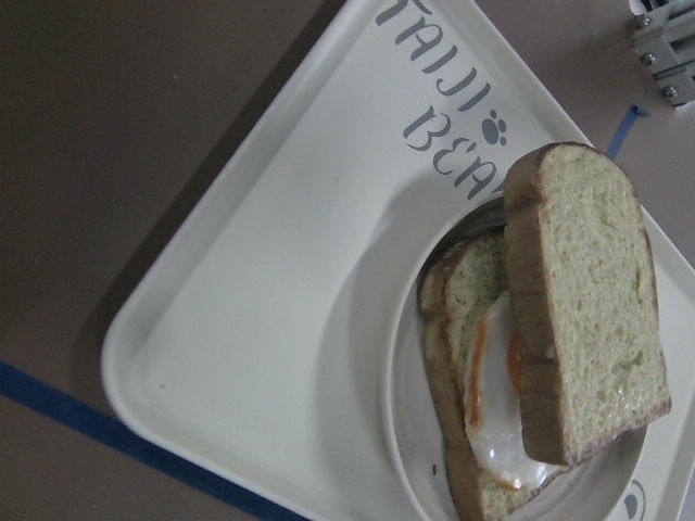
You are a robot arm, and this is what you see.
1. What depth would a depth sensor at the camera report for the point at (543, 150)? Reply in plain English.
I'd say 23.2 centimetres.
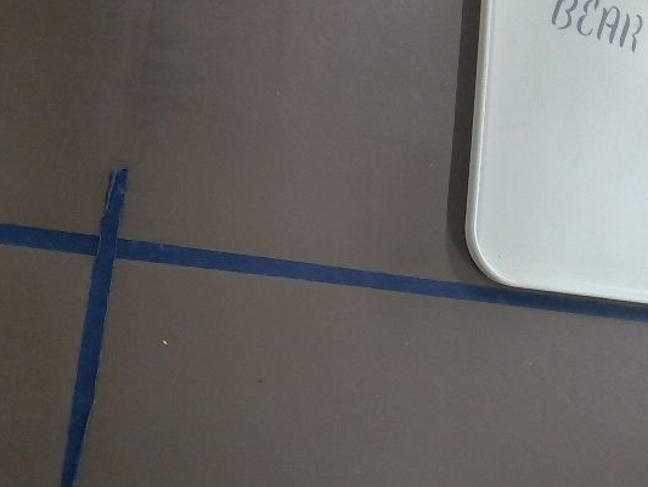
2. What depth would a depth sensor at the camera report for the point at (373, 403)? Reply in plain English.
I'd say 31.7 centimetres.
